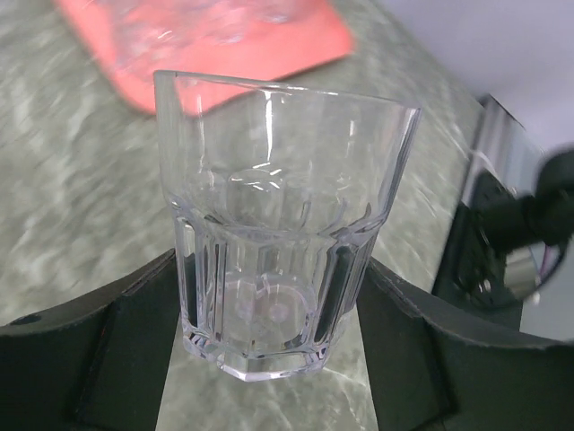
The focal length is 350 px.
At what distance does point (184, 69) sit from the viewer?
0.323 m

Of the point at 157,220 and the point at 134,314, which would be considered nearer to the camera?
the point at 134,314

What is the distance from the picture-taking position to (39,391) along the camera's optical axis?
0.203 feet

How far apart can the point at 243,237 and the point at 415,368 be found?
0.054 metres

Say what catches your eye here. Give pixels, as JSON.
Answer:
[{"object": "clear ribbed glass tumbler", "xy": [279, 260]}]

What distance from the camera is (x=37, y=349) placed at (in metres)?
0.060

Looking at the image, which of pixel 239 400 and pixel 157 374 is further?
pixel 239 400

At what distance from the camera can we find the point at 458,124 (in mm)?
524

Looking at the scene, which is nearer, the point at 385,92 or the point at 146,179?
the point at 146,179

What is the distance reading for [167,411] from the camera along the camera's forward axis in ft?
0.735

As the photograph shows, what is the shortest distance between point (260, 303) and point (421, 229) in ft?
1.101

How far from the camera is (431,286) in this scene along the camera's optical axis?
375 millimetres

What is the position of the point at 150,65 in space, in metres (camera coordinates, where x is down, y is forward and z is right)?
(-0.134, 0.307, -0.119)

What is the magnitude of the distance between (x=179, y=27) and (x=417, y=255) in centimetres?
33.7

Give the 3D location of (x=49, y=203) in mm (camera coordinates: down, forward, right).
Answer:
(-10, 235, -160)

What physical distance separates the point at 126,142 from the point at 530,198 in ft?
1.368

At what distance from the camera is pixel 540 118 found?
1.947 ft

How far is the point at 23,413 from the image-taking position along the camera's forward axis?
2.42 inches
